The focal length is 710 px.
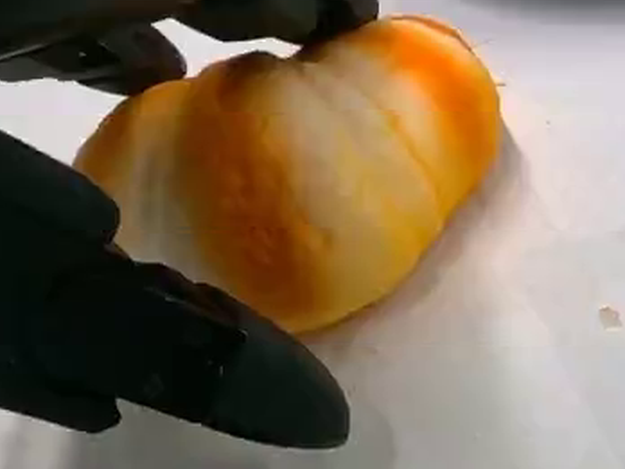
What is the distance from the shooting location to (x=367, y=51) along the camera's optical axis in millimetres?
149

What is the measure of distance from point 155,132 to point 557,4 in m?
0.141

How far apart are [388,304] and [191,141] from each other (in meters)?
0.058

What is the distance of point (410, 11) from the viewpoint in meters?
0.238

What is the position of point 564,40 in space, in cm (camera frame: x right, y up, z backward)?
(7.2, 5.6, -20.6)

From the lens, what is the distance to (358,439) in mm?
142

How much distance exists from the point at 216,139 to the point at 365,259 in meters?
0.037

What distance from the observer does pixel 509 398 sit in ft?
0.458

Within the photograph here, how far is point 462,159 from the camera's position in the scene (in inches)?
6.15

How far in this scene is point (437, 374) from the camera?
147 millimetres

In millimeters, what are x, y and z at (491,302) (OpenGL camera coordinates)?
(37, -14, -155)

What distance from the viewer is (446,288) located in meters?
0.161

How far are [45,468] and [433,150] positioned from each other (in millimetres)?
110

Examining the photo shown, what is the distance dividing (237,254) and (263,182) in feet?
0.048

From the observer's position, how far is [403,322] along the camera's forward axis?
158 mm

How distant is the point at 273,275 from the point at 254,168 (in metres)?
0.021

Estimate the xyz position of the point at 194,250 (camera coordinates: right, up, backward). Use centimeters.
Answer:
(-2.3, -0.3, -13.8)

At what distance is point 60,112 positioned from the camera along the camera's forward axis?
26.3cm
